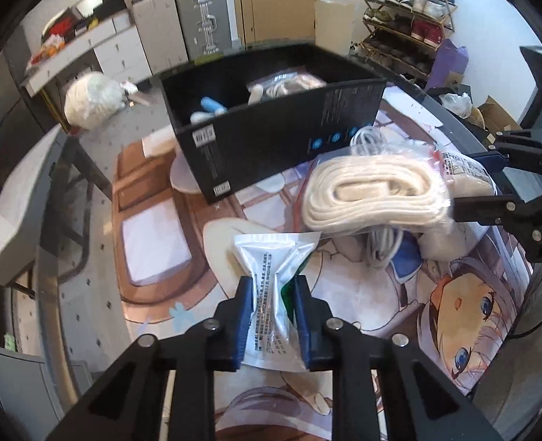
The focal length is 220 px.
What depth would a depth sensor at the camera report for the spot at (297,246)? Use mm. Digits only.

123

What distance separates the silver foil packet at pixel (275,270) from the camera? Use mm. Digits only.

118

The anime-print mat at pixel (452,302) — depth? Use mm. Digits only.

117

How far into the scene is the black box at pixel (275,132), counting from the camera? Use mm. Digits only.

140

